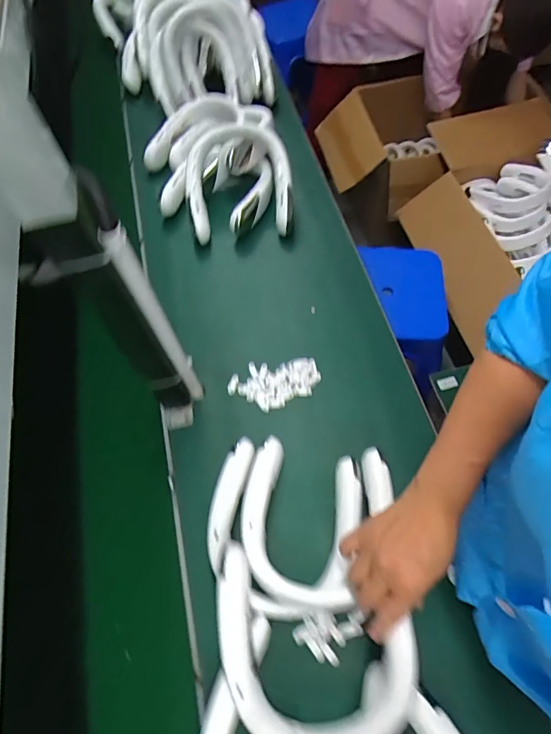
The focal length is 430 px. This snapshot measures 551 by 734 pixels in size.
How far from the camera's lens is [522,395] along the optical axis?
0.40m

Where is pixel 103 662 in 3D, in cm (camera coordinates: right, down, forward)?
(-21.2, 36.4, 53.4)

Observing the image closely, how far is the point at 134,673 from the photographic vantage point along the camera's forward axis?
53.9cm

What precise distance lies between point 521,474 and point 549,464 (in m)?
0.05

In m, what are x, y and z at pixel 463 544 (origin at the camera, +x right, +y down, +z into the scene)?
(0.206, 0.195, 0.475)

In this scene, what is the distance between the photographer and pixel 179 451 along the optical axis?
0.66 meters

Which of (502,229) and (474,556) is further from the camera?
(502,229)

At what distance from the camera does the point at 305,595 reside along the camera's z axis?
0.49 metres

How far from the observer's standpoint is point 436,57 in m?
1.42

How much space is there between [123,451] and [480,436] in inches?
19.90

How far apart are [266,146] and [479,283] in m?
0.84

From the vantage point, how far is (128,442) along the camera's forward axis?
2.201 ft

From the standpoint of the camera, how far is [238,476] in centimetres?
58.5

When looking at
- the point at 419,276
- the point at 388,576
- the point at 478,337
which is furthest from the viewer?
the point at 478,337

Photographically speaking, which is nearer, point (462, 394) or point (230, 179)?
point (462, 394)

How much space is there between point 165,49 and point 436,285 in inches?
33.39

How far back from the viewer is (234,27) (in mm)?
927

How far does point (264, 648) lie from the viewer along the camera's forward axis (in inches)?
19.71

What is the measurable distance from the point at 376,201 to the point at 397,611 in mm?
1576

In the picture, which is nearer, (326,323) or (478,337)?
(326,323)

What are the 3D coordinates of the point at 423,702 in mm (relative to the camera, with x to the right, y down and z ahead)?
(156, 354, 457)

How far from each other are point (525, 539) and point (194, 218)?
2.356ft

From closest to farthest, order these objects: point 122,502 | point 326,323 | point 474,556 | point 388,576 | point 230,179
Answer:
point 388,576 < point 474,556 < point 122,502 < point 326,323 < point 230,179
